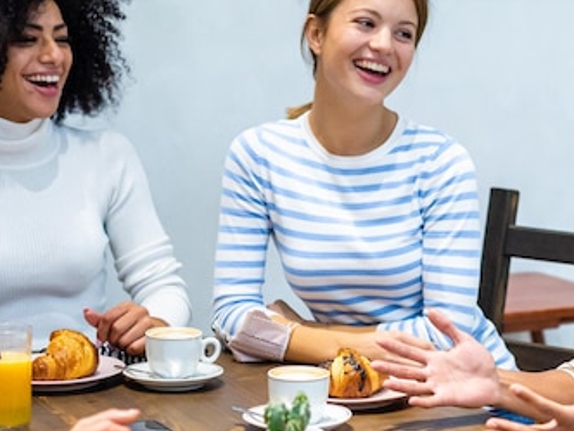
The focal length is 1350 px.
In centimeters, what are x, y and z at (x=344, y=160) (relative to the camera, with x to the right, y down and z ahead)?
(10, -10, 232)

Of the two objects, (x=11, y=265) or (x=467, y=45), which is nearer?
(x=11, y=265)

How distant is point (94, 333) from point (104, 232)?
19 centimetres

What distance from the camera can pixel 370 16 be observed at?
2344 millimetres

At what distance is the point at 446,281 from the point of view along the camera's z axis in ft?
7.35

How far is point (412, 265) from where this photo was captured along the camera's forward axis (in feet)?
7.48

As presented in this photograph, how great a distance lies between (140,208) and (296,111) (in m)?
0.33

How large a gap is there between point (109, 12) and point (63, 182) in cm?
43

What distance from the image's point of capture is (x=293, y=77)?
3331 mm

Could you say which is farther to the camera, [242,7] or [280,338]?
[242,7]

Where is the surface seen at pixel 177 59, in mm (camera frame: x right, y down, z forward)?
(-257, -365, 3192)

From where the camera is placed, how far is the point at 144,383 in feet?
6.31

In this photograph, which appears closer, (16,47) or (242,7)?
(16,47)

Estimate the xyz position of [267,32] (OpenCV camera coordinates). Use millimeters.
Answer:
(-48, -445, 3286)

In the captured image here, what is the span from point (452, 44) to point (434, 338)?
5.09ft

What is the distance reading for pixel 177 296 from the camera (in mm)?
2372

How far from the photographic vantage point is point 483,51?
3.60 meters

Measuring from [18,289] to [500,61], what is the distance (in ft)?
5.82

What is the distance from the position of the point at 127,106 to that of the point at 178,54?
0.57 feet

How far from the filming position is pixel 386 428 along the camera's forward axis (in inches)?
68.3

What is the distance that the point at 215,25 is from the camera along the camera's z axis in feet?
10.6
